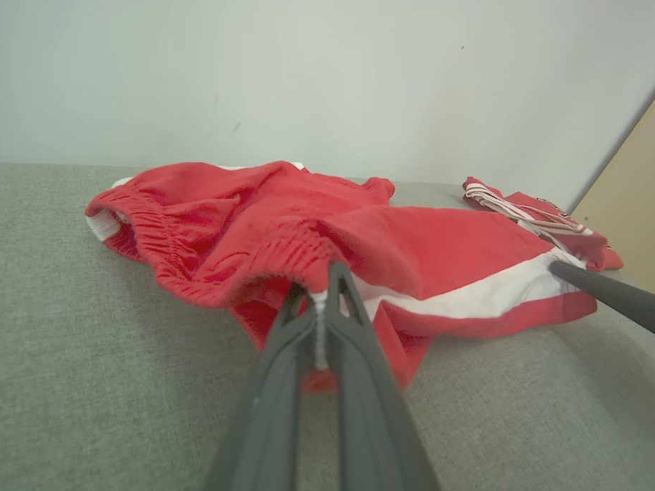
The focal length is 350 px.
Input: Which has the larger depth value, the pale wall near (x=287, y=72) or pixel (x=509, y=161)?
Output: pixel (x=509, y=161)
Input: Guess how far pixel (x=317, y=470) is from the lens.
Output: 13.9 cm
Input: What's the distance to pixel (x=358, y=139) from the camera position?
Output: 64.3 cm
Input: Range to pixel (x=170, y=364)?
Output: 15.4 cm
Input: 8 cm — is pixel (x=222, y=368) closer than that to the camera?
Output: nope
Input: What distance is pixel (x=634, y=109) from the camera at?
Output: 107.4 cm
